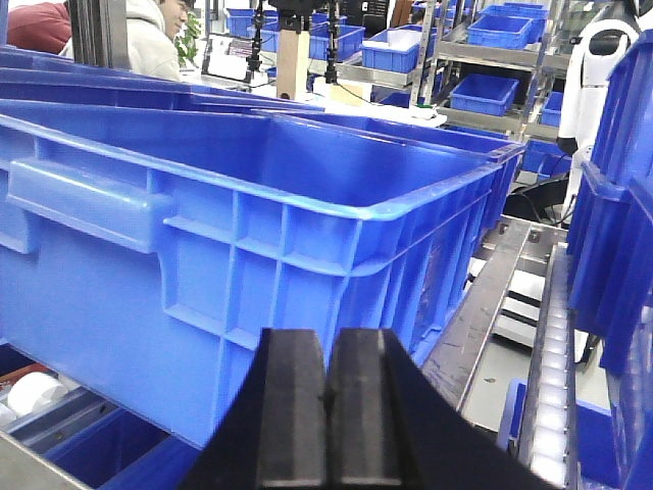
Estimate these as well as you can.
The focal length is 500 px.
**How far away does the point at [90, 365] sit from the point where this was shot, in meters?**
0.310

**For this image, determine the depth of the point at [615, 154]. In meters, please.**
0.585

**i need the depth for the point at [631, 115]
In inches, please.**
21.6

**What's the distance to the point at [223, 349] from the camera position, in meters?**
0.259

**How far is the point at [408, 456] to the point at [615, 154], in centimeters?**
60.9

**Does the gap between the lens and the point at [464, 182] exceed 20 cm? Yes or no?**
Yes.

